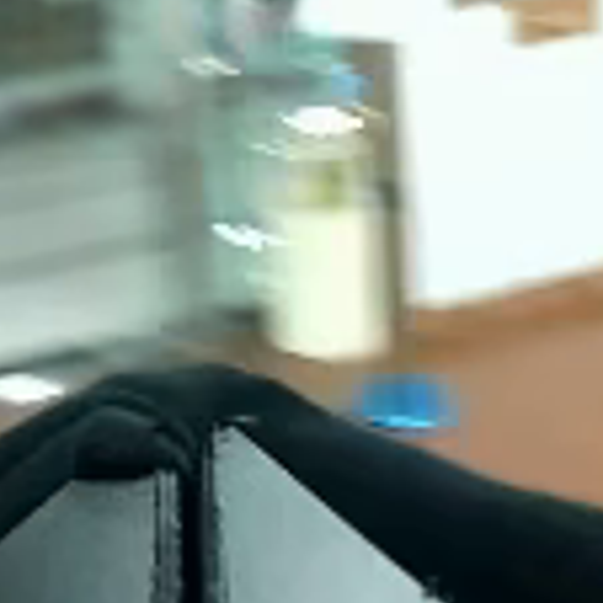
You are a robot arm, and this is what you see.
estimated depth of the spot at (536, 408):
5.0 ft
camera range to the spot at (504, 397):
5.1 ft
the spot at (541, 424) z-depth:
4.9 ft
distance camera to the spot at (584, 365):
5.3 ft
